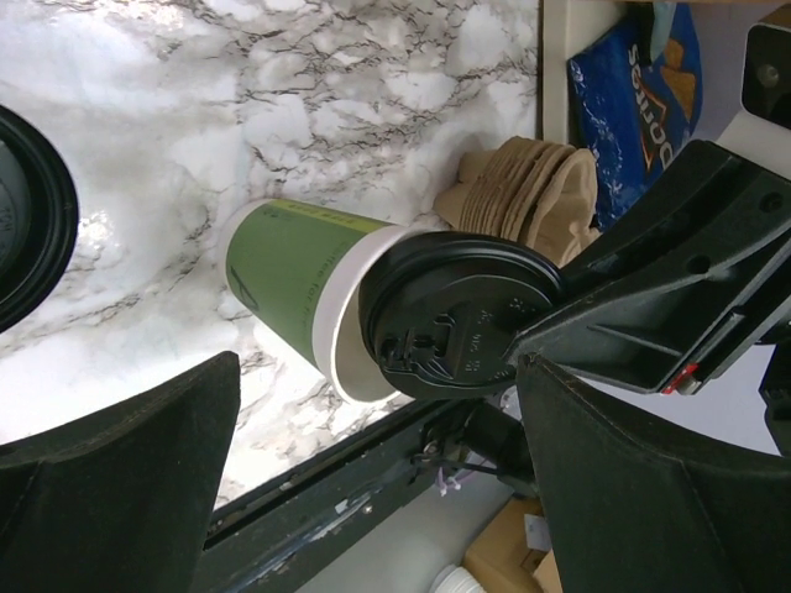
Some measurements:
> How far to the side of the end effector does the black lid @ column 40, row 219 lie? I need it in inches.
Left 5.1 inches
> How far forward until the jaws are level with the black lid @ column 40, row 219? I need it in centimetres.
5.9 centimetres
